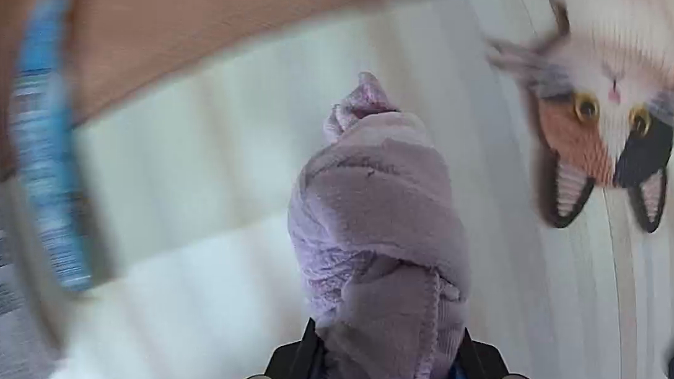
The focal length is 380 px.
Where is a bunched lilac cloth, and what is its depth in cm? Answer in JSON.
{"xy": [380, 250], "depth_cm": 9.3}
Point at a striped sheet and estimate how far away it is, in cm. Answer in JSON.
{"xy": [231, 176], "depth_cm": 17.0}
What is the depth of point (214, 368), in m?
0.186
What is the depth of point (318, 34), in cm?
16.3
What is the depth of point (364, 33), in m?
0.165
